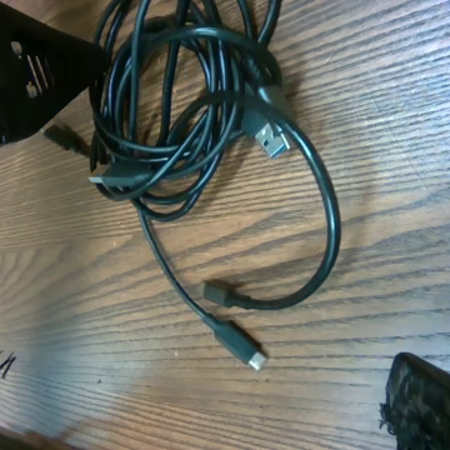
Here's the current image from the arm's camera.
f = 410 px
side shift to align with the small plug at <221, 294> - Right: 16 mm.
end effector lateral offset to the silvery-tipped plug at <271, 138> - Right: 36 mm.
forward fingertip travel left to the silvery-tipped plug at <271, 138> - 117 mm.
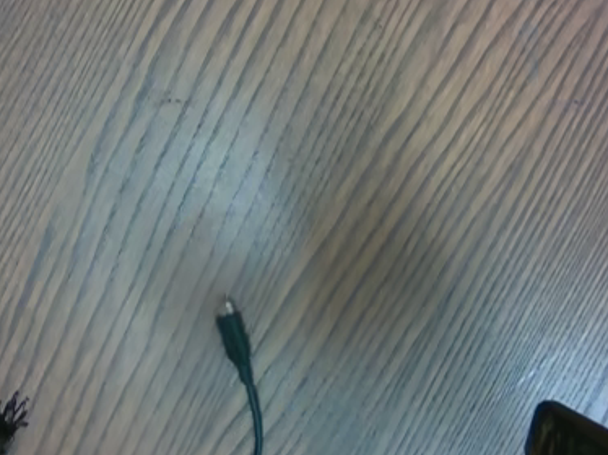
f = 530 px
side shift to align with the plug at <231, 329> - Left: 22 mm.
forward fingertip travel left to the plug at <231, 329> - 150 mm.
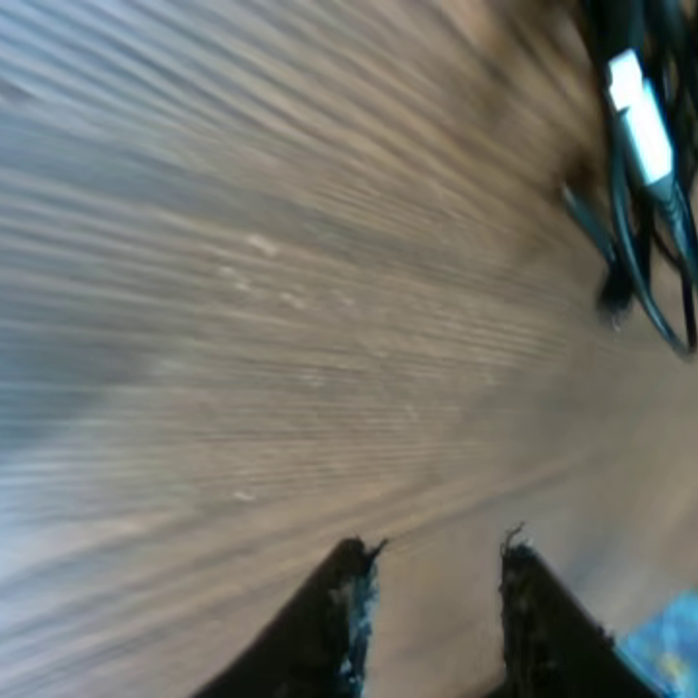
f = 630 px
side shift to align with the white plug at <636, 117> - Right: 61 mm.
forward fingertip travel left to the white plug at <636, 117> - 137 mm.
